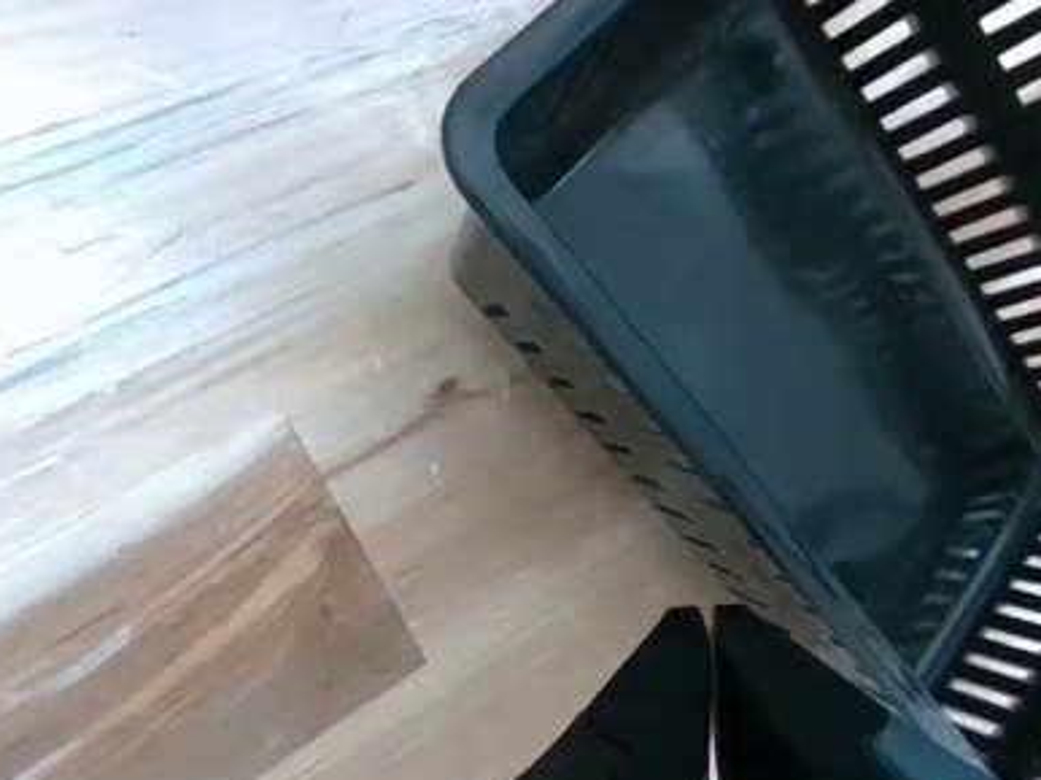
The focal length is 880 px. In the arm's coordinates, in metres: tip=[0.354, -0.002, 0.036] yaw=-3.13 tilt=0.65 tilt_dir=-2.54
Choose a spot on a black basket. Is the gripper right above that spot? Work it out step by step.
Black basket: pixel (861, 255)
Spot straight below the gripper: (552, 609)
Gap right in the picture ≈ 0.067 m
Gap up in the picture ≈ 0.066 m
Picture right, in the arm's axes = (cos(yaw), sin(yaw)) = (cos(-3.13), sin(-3.13)) = (-1.000, -0.012)
Picture up, in the arm's axes = (-sin(yaw), cos(yaw)) = (0.012, -1.000)
Move = gap right · picture right + gap up · picture up = 0.067 · (-1.000, -0.012) + 0.066 · (0.012, -1.000) = (-0.066, -0.067) m
Goal = tip + move = (0.354, -0.002) + (-0.066, -0.067) = (0.288, -0.069) m
Length of the move = √((-0.066)² + (-0.067)²) = 0.094 m
Lined up (within 0.02 m)? 0.094 ≥ 0.02, so no
